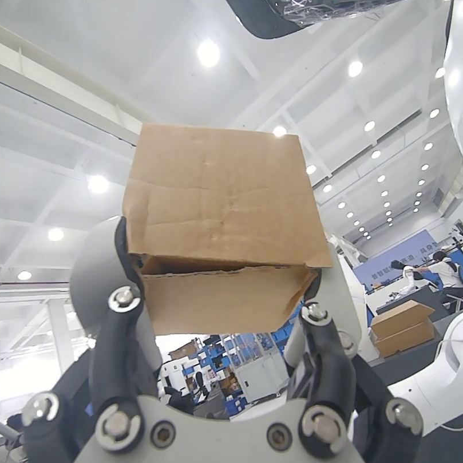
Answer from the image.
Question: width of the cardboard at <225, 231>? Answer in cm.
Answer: 7.7 centimeters

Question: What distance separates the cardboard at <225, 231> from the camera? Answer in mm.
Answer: 106 millimeters

